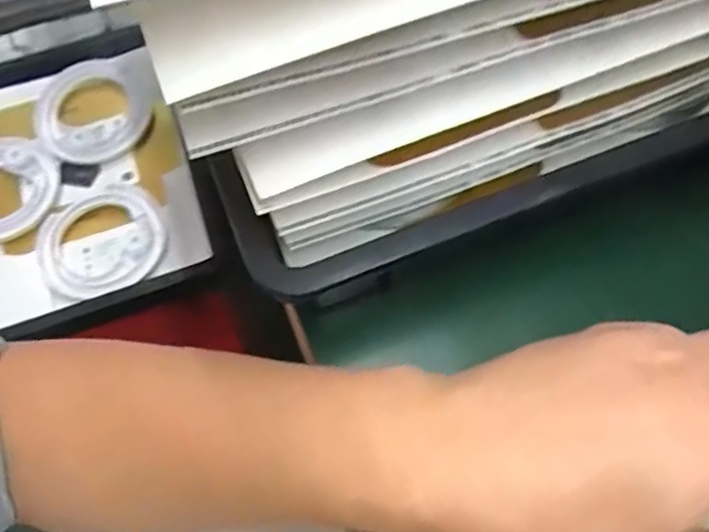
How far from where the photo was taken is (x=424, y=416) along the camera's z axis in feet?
0.66

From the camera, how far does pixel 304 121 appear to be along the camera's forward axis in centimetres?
25.6

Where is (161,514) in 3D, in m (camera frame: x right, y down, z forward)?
(-0.083, 0.107, 0.269)

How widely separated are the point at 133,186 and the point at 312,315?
1.278 ft

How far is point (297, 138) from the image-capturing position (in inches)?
10.33

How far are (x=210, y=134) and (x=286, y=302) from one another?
0.11 metres

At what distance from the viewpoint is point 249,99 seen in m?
0.23

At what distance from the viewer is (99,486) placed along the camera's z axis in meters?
0.27

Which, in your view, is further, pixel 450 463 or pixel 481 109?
pixel 481 109

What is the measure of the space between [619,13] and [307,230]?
170 mm

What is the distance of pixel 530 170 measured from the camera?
1.135 feet

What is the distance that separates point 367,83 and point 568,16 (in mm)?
87

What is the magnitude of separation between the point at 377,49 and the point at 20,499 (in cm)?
25.0

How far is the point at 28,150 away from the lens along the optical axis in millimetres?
704

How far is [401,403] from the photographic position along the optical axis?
207mm

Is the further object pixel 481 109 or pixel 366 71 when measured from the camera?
pixel 481 109

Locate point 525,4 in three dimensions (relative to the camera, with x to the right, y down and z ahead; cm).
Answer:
(6.6, -10.1, 24.1)

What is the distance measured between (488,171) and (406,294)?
106 mm

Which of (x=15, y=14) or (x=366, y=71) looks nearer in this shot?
(x=366, y=71)

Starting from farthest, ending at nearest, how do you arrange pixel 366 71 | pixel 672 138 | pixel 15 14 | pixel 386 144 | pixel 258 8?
pixel 15 14, pixel 672 138, pixel 386 144, pixel 366 71, pixel 258 8

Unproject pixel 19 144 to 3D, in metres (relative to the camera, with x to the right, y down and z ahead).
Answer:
(-0.379, -0.138, 0.706)

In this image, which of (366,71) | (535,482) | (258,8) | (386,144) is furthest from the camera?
(386,144)

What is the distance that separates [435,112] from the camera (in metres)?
0.27
